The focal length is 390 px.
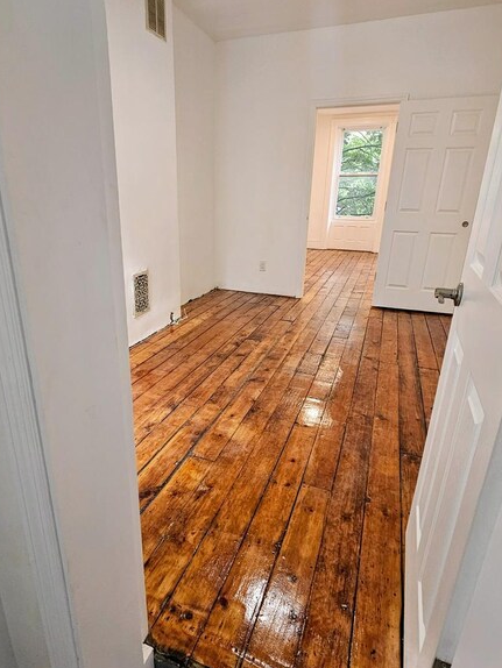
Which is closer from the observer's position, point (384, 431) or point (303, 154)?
point (384, 431)

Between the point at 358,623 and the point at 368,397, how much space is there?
1435 millimetres

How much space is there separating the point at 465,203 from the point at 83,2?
13.5 feet

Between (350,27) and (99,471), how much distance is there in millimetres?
4586

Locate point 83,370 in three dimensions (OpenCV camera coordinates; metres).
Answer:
(-0.29, 0.06, 0.63)

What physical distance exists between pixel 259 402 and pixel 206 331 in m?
1.31

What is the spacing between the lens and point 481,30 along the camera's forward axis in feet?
11.9

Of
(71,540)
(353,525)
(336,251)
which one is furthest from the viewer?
(336,251)

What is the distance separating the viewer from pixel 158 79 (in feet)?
9.85

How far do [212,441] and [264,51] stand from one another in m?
4.05

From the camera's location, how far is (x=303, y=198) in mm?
4348

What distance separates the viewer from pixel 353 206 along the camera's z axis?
26.4ft

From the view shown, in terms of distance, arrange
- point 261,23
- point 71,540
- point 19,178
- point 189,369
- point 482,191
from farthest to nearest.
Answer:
point 261,23, point 189,369, point 482,191, point 71,540, point 19,178

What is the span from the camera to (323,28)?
3.89 m

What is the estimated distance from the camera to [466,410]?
3.04 feet

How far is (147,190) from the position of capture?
3.02 meters

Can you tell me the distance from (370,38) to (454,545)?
442cm

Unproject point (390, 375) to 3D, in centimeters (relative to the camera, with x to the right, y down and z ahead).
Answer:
(93, 29, 278)

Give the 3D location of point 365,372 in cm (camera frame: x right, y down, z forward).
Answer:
(77, 28, 279)

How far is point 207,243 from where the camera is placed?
4586mm

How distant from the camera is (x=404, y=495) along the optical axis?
5.46ft

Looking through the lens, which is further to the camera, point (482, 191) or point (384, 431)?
point (384, 431)

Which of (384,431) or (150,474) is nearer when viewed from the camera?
(150,474)
